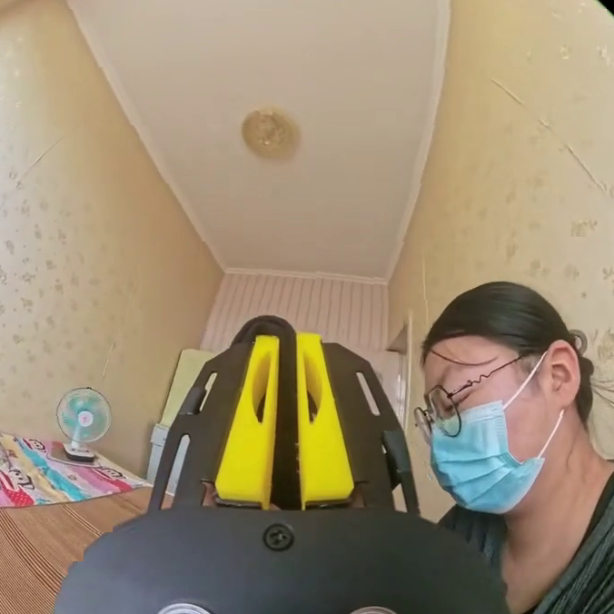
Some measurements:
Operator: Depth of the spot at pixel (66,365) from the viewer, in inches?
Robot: 51.3 in
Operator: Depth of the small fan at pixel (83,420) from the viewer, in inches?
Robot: 45.7 in
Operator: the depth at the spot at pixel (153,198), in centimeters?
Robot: 209.2 cm
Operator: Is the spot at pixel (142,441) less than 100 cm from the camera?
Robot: no
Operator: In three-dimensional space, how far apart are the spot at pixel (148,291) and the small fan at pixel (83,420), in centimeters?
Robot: 133.7 cm
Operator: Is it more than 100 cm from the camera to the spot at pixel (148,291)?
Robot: yes
